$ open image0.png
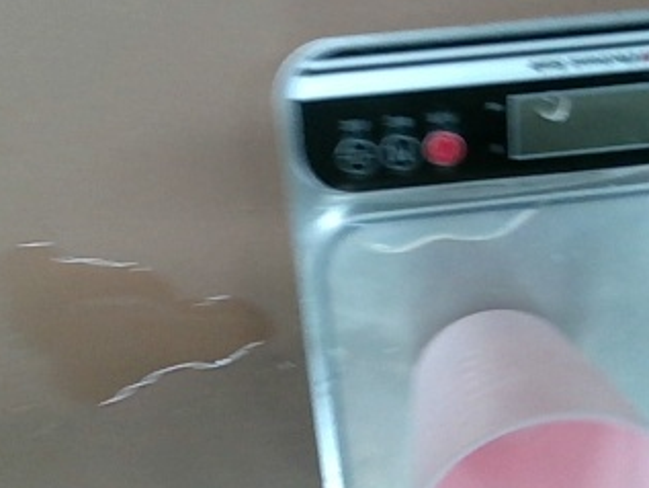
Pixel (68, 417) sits 12.8 inches from the camera.
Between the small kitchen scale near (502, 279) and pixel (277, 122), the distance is 3.8 inches.
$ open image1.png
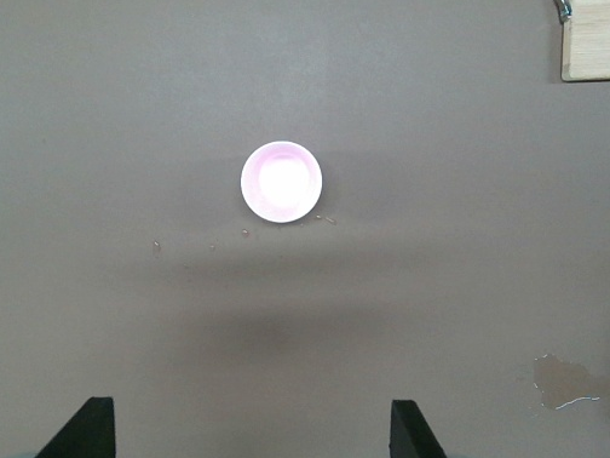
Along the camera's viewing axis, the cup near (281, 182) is 20.3 inches out.
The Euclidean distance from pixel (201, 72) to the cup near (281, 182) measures 5.8 inches.
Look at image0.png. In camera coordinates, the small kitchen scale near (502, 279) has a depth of 10.8 inches.
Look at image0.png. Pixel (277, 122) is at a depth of 11.2 inches.
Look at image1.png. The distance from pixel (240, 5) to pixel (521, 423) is 23.1 inches.
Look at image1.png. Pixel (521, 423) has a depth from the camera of 23.0 inches.
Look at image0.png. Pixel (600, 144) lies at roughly 10.7 inches from the camera.
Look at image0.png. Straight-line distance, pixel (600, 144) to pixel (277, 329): 5.5 inches.
